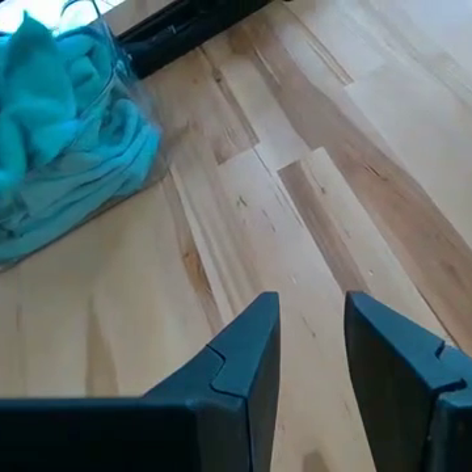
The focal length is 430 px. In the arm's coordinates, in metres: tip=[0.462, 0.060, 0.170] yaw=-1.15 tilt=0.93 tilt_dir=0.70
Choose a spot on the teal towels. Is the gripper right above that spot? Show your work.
Teal towels: pixel (20, 118)
Going straight down, the gripper lands at: (399, 408)
Offset right in the picture ≈ -0.236 m
Offset up in the picture ≈ 0.198 m
Picture right, in the arm's axes = (cos(yaw), sin(yaw)) = (cos(-1.15), sin(-1.15)) = (0.408, -0.913)
Picture up, in the arm's axes = (-sin(yaw), cos(yaw)) = (0.913, 0.408)
Move = offset right × picture right + offset up × picture up = -0.236 × (0.408, -0.913) + 0.198 × (0.913, 0.408) = (0.084, 0.296) m
New position = tip + move = (0.462, 0.060) + (0.084, 0.296) = (0.546, 0.356) m
Distance to move = √(0.084² + 0.296²) = 0.308 m
Lined up (within 0.02 m)? 0.308 ≥ 0.02, so no
